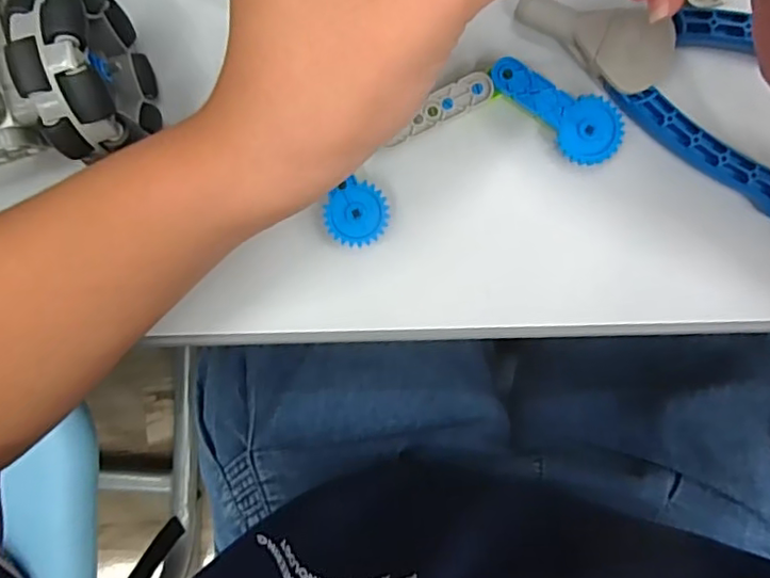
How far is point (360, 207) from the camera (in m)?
0.244
